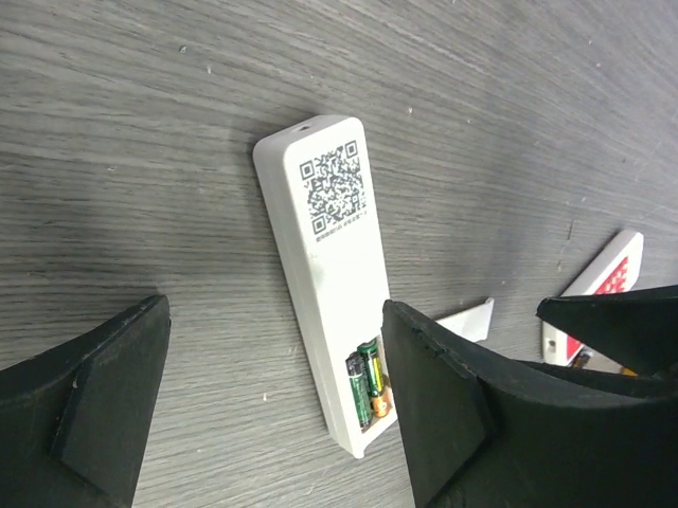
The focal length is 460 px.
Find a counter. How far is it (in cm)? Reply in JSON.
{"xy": [45, 127], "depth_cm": 11.9}
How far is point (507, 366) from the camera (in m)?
0.091
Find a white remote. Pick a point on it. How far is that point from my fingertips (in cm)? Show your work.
Where the fingertips would meet: at (272, 311), depth: about 14.9 cm
White remote: at (325, 265), depth: about 16.3 cm
Forward = object depth - fingertip depth = 16.3 - 14.9 = 1.4 cm
Right of the fingertips: about 1.9 cm
Down from the fingertips: about -1.5 cm
Distance = sqrt(forward^2 + right^2 + down^2) = sqrt(1.4^2 + 1.9^2 + (-1.5)^2) = 2.8 cm
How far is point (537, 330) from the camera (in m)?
0.341
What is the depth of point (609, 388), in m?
0.187
